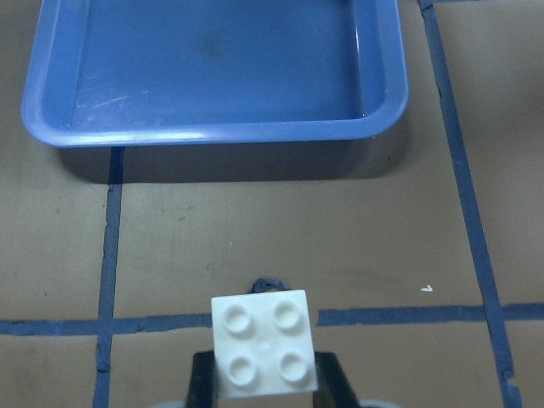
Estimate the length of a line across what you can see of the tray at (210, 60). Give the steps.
True span ≈ 26.4 cm
Opposite edges: (30, 63), (404, 63)
Span in pixels = 404 − 30 = 374 px
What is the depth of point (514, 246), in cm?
28.4
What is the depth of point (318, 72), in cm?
34.3
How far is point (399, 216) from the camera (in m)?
0.298
